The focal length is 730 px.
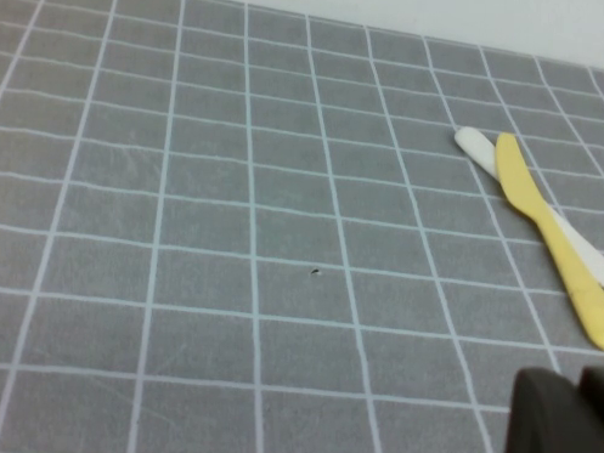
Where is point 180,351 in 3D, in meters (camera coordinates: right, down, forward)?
(-0.054, 0.056, 0.325)

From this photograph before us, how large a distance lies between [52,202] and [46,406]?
4.88 inches

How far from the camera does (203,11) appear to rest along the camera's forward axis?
57.8cm

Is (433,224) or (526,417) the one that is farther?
(433,224)

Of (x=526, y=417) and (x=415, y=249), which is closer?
(x=526, y=417)

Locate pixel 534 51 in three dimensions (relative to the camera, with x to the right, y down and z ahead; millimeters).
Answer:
(199, -150, 643)

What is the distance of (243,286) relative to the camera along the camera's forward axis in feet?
1.193

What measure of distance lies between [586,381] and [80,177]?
332mm

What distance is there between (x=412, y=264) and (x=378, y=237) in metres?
0.025

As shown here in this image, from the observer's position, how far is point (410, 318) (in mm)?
376

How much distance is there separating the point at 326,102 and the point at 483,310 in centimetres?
19.5

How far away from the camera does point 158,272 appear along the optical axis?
1.172 feet

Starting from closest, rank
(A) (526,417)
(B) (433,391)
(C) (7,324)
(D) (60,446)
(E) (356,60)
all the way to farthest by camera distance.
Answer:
(A) (526,417)
(D) (60,446)
(C) (7,324)
(B) (433,391)
(E) (356,60)

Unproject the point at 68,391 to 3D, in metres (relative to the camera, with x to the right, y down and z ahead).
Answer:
(-0.094, 0.067, 0.297)

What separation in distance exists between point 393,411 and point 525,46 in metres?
0.417

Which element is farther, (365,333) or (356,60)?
(356,60)

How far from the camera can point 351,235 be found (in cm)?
41.3

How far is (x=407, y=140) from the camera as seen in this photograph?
50.3 centimetres

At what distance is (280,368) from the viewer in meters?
0.331

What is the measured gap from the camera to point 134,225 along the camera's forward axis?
0.379 meters

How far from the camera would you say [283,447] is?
0.994 feet

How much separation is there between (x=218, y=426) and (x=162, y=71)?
0.279 m

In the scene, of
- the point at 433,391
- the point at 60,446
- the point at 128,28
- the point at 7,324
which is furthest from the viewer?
the point at 128,28
